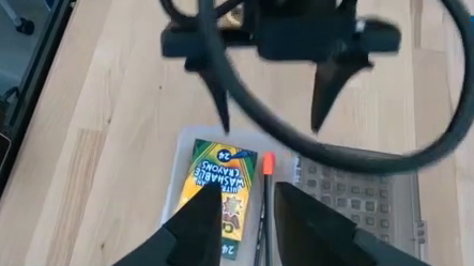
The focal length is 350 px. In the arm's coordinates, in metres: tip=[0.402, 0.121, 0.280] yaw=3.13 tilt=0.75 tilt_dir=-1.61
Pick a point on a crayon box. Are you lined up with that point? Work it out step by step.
Crayon box: pixel (222, 163)
Going straight down, the gripper lands at: (214, 252)
Error right in the image ≈ 0.005 m
Error up in the image ≈ 0.088 m
Image right, in the arm's axes = (cos(yaw), sin(yaw)) = (cos(3.13), sin(3.13)) = (-1.000, 0.012)
Image up, in the arm's axes = (-sin(yaw), cos(yaw)) = (-0.012, -1.000)
Move = error right × image right + error up × image up = 0.005 × (-1.000, 0.012) + 0.088 × (-0.012, -1.000) = (-0.006, -0.088) m
New position = tip + move = (0.402, 0.121) + (-0.006, -0.088) = (0.396, 0.033) m
Distance to move = √((-0.006)² + (-0.088)²) = 0.088 m
Lined up (within 0.02 m)? 0.088 ≥ 0.02, so no
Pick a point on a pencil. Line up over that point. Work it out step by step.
Pencil: pixel (270, 158)
Going straight down, the gripper lands at: (214, 252)
Error right in the image ≈ 0.061 m
Error up in the image ≈ 0.100 m
Image right, in the arm's axes = (cos(yaw), sin(yaw)) = (cos(3.13), sin(3.13)) = (-1.000, 0.012)
Image up, in the arm's axes = (-sin(yaw), cos(yaw)) = (-0.012, -1.000)
Move = error right × image right + error up × image up = 0.061 × (-1.000, 0.012) + 0.100 × (-0.012, -1.000) = (-0.062, -0.099) m
New position = tip + move = (0.402, 0.121) + (-0.062, -0.099) = (0.340, 0.022) m
Distance to move = √((-0.062)² + (-0.099)²) = 0.117 m
Lined up before moving (within 0.02 m)? 0.117 ≥ 0.02, so no
